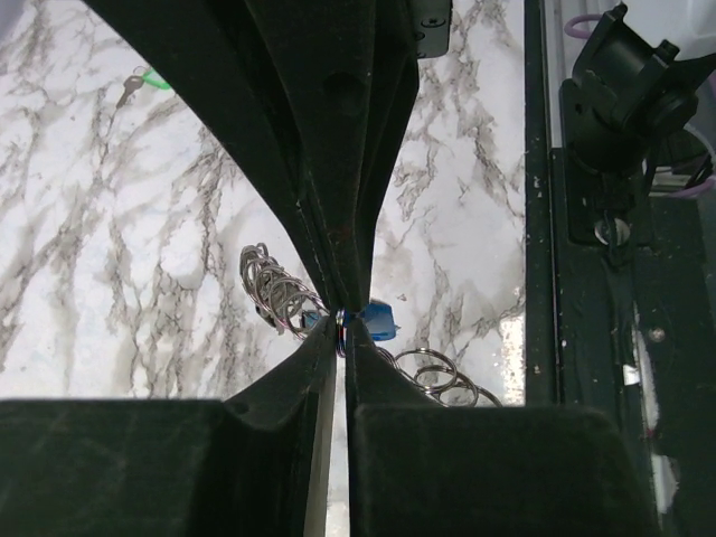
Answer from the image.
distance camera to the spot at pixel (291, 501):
7.3 centimetres
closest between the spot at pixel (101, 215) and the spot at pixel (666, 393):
the spot at pixel (666, 393)
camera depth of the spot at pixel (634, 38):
30.4 centimetres
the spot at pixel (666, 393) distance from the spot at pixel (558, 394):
8.0 centimetres
